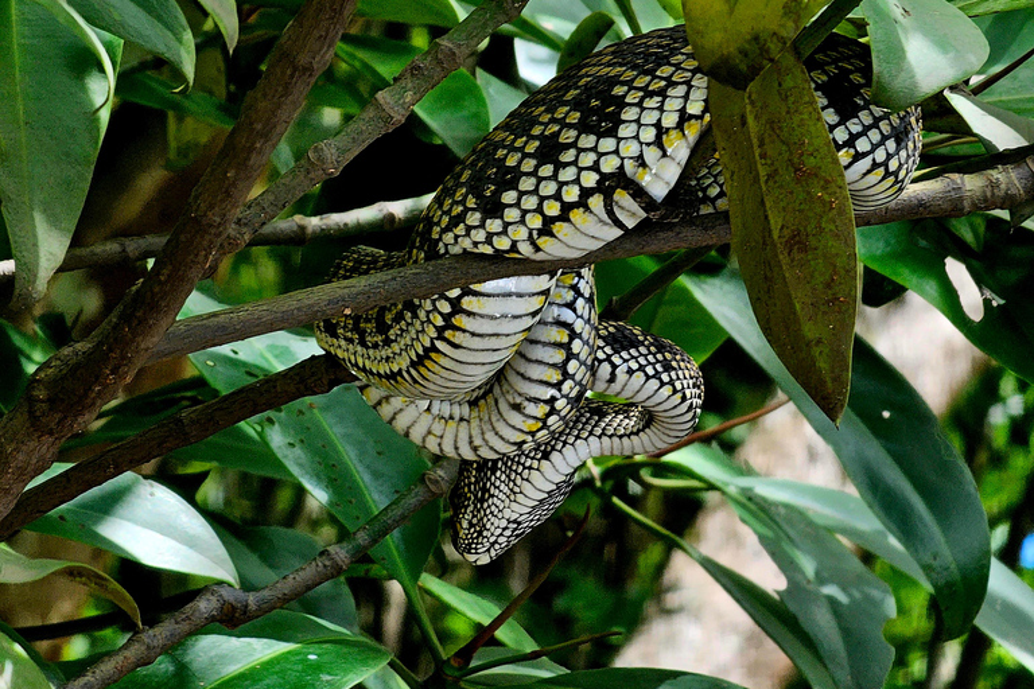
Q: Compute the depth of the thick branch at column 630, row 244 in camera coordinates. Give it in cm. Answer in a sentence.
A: The depth is 67.0 centimetres.
